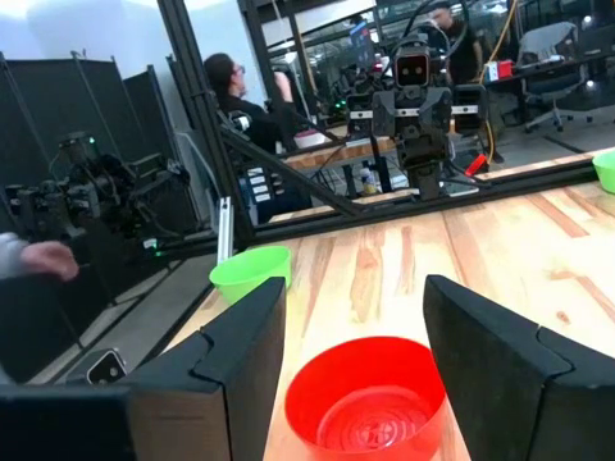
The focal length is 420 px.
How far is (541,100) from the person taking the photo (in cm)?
478.8

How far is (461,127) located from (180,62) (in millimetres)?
492

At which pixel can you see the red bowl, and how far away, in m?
[363, 397], 0.351 m

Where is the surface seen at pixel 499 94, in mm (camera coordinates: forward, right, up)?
(4847, 2282, 1625)

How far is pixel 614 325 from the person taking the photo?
35.0cm

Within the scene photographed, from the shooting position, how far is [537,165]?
0.812 m

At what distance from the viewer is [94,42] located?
3.660 m

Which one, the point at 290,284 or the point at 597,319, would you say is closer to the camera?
the point at 597,319

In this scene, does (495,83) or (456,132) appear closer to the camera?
(456,132)

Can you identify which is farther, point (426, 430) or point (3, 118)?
point (3, 118)

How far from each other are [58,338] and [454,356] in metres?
3.248

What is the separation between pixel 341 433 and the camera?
323 mm

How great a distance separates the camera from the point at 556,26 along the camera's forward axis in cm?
425.5

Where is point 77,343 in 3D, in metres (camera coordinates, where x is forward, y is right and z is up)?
(2.925, -1.584, -0.782)

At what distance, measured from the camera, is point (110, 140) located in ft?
11.583

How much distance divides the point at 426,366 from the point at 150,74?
437.8 cm

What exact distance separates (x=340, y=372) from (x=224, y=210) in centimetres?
51.4

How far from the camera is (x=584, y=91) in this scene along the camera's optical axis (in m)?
4.681
